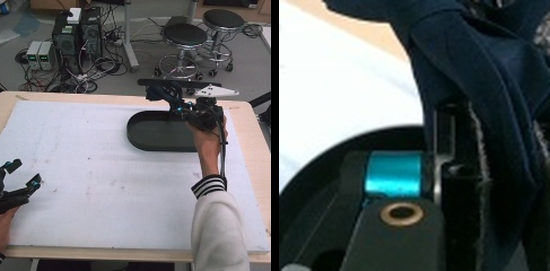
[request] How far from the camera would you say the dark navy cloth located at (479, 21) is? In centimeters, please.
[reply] The camera's distance to the dark navy cloth located at (479, 21) comes out to 10 cm.
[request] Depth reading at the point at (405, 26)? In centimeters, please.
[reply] Measured from the camera, the point at (405, 26) is 11 cm away.
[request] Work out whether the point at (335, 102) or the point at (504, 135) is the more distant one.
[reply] Of the point at (335, 102) and the point at (504, 135), the more remote from the camera is the point at (335, 102).
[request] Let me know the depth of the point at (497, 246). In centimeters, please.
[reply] From where the picture was taken, the point at (497, 246) is about 9 cm away.
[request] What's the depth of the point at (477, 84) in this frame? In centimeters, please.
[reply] The camera sees the point at (477, 84) at a depth of 9 cm.
